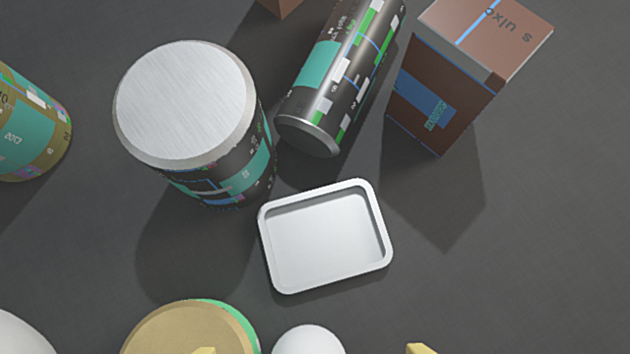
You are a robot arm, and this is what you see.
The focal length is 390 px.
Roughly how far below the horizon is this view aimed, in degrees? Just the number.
73
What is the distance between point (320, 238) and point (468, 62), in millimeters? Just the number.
151
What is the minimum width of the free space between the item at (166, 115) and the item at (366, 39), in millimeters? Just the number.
5
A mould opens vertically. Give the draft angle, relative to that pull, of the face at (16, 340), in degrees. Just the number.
8
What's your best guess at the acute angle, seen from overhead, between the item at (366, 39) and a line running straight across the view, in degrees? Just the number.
64
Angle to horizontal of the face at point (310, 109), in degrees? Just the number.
0
